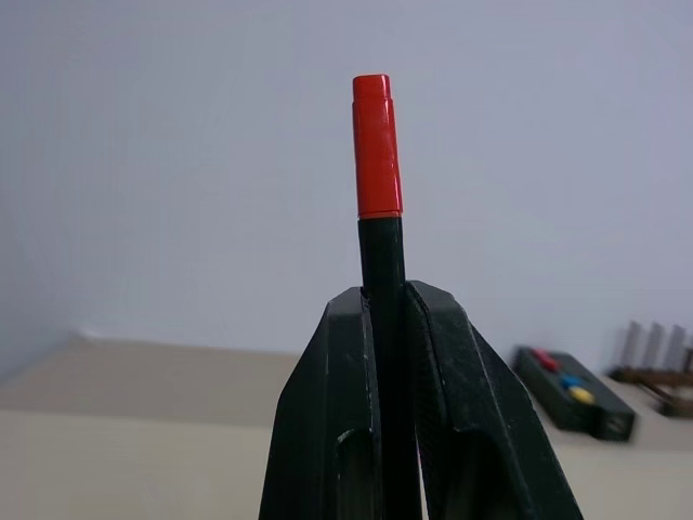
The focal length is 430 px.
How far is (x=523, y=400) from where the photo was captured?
6.3 centimetres

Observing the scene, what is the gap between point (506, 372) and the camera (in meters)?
0.068

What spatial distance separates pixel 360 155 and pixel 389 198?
1.3cm

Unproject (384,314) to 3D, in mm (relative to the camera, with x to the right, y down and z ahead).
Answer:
(9, 11, 95)

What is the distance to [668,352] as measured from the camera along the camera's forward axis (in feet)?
2.296

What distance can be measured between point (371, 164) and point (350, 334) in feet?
0.144

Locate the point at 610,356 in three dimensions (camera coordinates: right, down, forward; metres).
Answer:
(0.437, 0.155, 0.695)

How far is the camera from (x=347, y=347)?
0.234 feet

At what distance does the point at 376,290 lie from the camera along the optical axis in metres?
0.096

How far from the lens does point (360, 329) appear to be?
7.6 cm

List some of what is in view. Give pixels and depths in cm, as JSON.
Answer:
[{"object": "red-capped marker", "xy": [380, 249], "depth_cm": 9.7}]

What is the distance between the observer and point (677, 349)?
701mm

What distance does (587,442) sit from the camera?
488 mm
